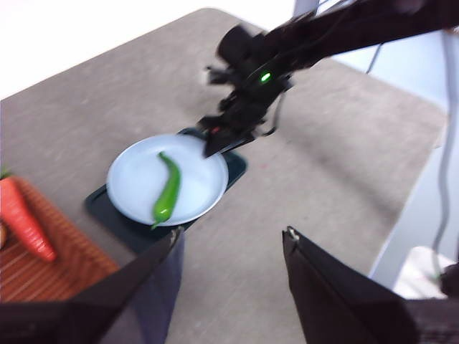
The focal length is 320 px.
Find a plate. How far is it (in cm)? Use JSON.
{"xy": [138, 175], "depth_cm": 59.6}
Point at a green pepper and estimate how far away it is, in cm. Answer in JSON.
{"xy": [165, 206], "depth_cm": 52.8}
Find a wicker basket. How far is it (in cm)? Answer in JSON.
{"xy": [29, 279], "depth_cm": 45.3}
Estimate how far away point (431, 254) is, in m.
0.556
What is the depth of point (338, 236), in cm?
55.0
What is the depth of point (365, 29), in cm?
36.7
